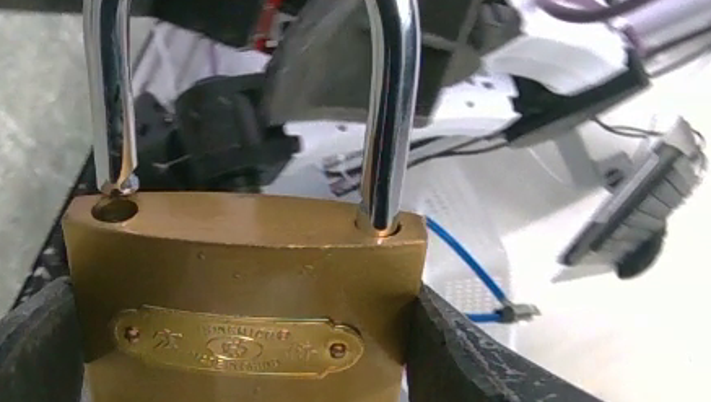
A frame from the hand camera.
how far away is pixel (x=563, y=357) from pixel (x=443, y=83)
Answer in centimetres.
about 149.9 cm
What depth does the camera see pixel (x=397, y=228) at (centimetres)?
about 13.1 cm
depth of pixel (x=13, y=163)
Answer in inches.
about 18.2 in
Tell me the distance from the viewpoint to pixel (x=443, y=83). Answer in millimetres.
about 207 mm
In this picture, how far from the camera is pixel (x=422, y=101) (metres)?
about 0.209 m
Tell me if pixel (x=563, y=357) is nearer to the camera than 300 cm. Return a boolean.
true
